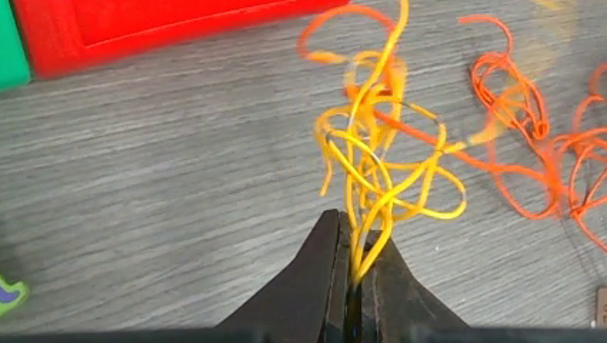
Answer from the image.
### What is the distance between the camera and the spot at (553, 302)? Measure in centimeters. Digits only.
28.7

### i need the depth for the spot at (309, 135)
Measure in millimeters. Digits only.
261

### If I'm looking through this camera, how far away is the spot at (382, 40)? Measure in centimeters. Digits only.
28.3

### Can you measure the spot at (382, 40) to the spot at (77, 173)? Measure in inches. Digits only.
5.6

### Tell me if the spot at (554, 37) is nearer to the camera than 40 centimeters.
yes

